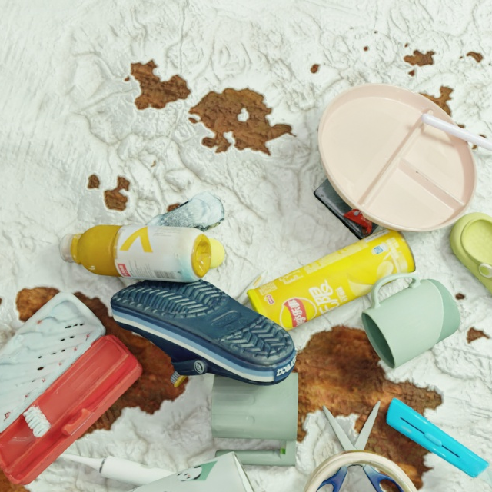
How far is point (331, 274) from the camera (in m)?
0.874
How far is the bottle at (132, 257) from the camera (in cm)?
88.0
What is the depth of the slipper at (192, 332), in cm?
85.9
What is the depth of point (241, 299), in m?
0.906
